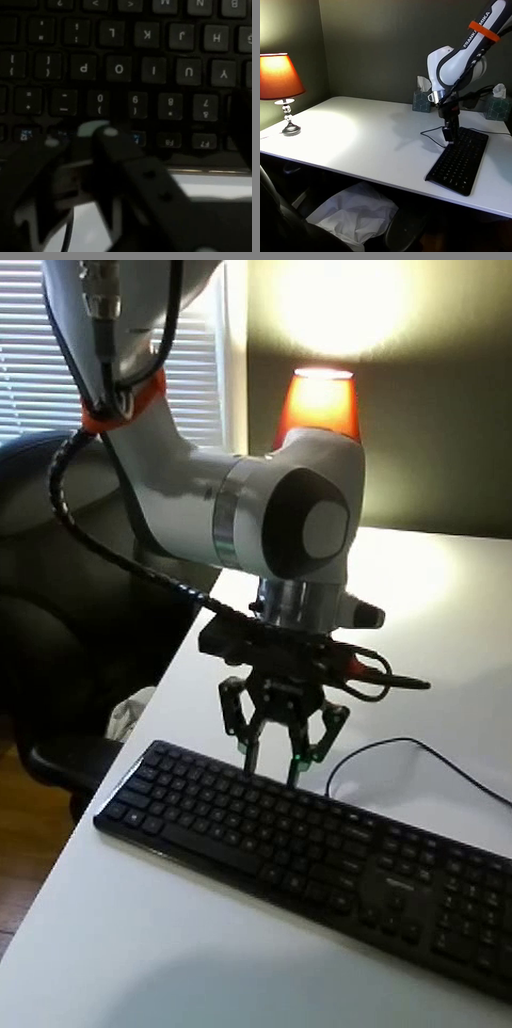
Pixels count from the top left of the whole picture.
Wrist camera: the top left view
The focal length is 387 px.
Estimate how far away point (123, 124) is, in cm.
13.1
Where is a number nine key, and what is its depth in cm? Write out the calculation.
Position in the image: (137, 106)
Edges: (138, 92), (138, 118)
Size in pixels = 118 - 92 = 26 px
True size ≈ 1.4 cm
Distance from the camera = focal length * true size / size in pixels = 387 * 1.4 / 26 = 20.8 cm
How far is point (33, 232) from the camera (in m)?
0.098
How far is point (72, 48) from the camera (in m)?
0.209
